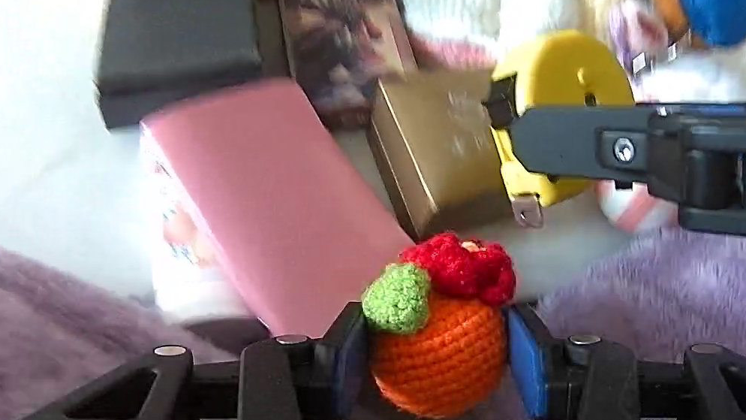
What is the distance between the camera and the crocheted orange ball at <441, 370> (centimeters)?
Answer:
About 12.8 cm from the camera.
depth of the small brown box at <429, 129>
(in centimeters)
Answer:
22.7 cm, roughly.
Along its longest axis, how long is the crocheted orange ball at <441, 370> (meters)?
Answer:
Around 0.035 m, longest side.
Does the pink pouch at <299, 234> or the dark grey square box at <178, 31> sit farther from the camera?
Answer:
The dark grey square box, by depth.
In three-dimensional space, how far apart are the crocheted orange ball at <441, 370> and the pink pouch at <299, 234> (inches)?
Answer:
roughly 3.1 in
